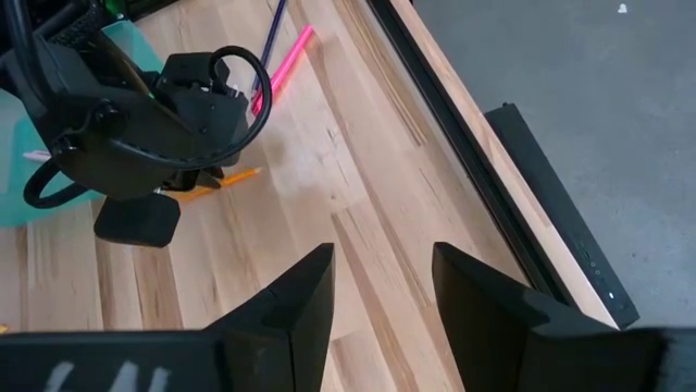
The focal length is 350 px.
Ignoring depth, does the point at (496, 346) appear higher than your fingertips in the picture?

no

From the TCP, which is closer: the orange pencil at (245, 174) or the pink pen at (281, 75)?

the orange pencil

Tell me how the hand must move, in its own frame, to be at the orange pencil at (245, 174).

left 13.4 cm, down 6.1 cm and forward 28.4 cm

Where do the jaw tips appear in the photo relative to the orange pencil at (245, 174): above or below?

below

